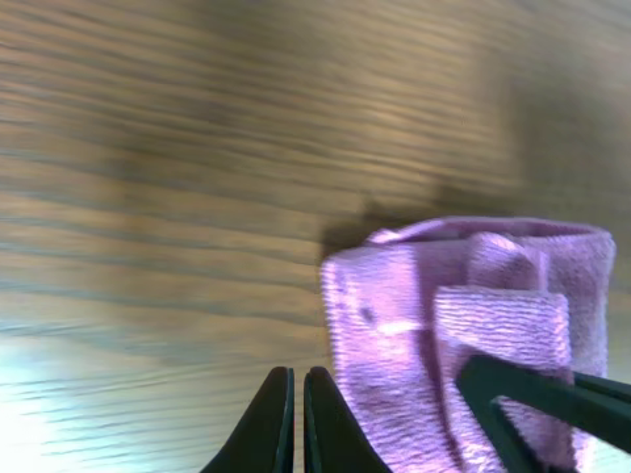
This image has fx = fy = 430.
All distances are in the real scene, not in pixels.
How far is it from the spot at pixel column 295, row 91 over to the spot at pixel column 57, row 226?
110 mm
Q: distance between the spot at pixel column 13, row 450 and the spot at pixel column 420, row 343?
156 mm
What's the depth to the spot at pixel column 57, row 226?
148 mm
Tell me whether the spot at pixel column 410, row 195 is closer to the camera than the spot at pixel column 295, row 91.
no
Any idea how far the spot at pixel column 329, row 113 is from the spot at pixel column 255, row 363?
116 mm
